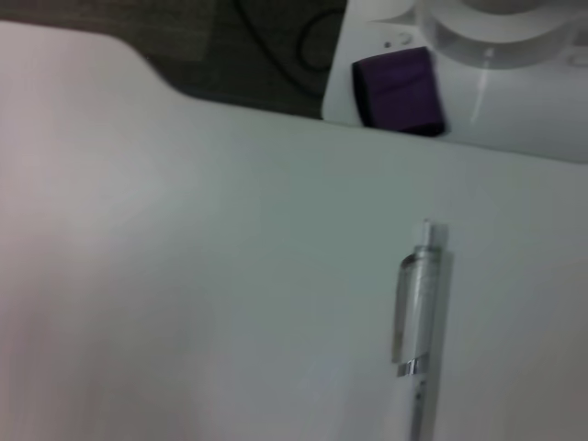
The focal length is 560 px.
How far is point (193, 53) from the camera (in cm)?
126.7
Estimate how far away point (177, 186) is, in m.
0.28
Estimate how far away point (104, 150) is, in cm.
28.9
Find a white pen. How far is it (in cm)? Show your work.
Pixel: (419, 268)
Endpoints: (394, 328), (431, 332)
Size in pixels = √((431 − 394)² + (332 − 328)²) = 37 px
Real size ≈ 1.5 cm
Distance from the camera = focal length × real size ÷ size in pixels = 560 × 1.5 ÷ 37 = 22.7 cm
